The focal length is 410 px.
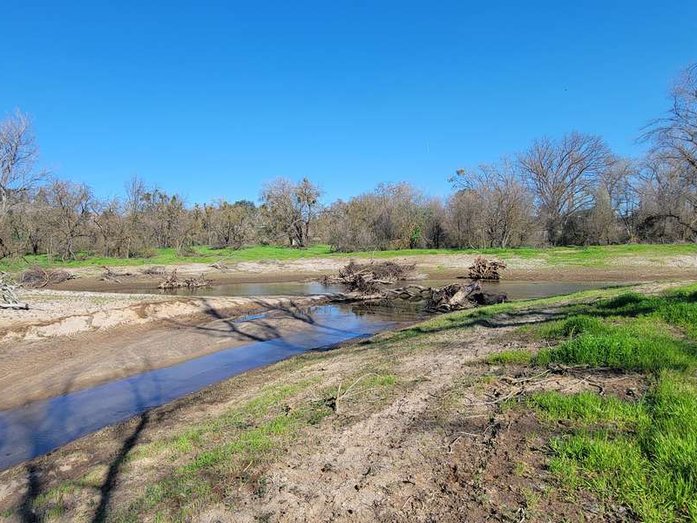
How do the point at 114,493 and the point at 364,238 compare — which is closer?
the point at 114,493

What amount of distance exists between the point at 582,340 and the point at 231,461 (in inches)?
181

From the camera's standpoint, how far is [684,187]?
3759cm

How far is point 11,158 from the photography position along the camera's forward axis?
3447 centimetres

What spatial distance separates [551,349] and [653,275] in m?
25.3

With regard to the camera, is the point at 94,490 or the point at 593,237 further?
the point at 593,237

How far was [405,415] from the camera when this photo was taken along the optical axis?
14.9 feet

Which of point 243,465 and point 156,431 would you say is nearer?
point 243,465

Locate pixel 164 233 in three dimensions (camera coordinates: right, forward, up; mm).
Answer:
(-22936, 48636, 3504)

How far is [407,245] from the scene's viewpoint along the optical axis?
144 feet

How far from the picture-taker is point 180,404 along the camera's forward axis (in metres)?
6.67

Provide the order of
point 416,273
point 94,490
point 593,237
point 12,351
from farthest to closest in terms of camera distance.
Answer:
point 593,237
point 416,273
point 12,351
point 94,490

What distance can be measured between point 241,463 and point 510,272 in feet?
92.1

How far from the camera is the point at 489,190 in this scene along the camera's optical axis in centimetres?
4240

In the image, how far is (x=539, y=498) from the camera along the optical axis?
2921 millimetres

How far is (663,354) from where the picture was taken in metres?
5.07

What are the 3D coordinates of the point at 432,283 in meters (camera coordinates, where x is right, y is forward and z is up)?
(4.96, 26.09, -1.36)

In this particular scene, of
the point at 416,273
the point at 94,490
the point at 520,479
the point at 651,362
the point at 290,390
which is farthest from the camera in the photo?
the point at 416,273

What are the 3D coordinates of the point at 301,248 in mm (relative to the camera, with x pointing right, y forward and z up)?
(-6276, 52126, 1600)

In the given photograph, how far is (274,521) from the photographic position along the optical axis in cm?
302

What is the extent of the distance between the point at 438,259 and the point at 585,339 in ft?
95.8

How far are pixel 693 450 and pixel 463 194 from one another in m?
42.2

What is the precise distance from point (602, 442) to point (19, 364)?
11.0 metres
